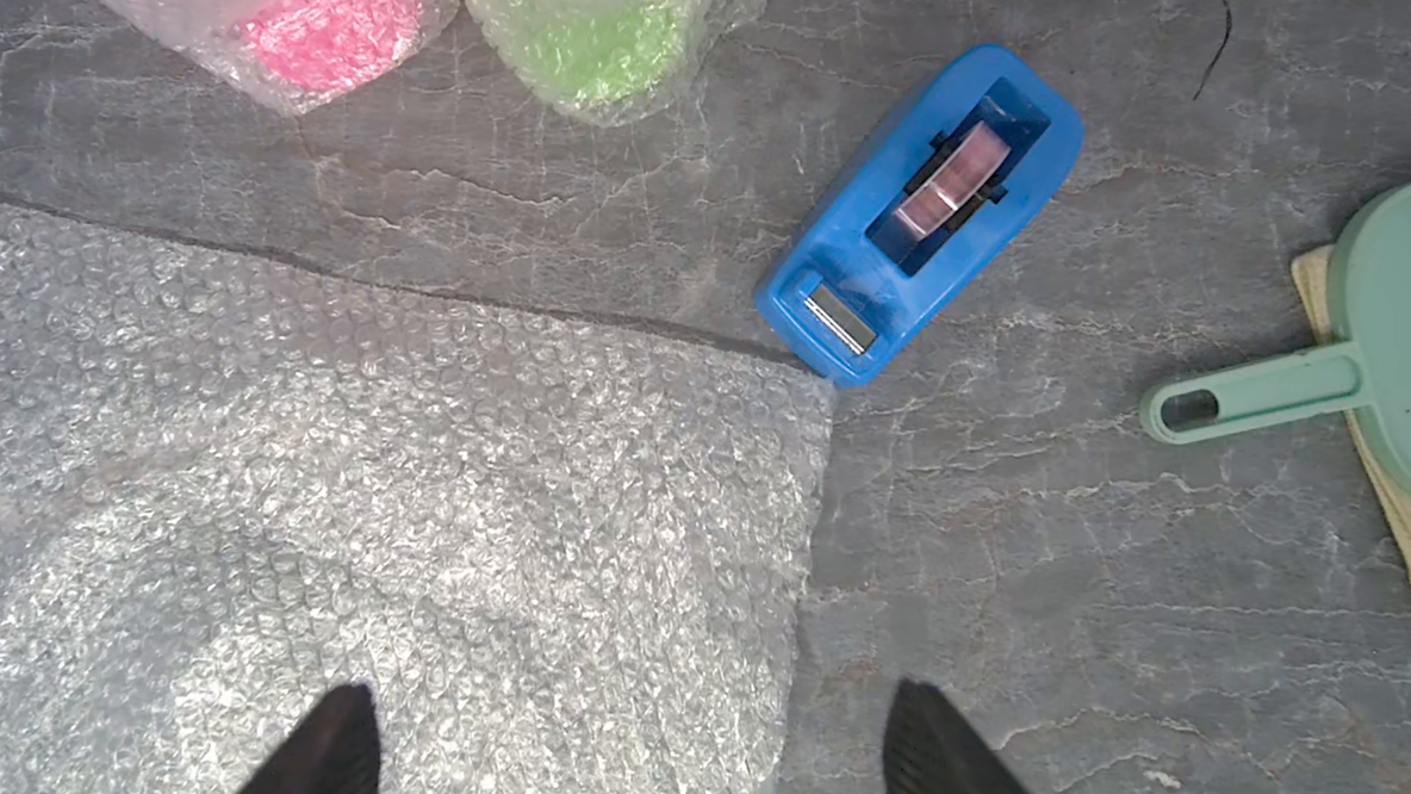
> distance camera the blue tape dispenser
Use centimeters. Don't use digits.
twenty-six centimetres
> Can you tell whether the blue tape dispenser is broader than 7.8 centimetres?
no
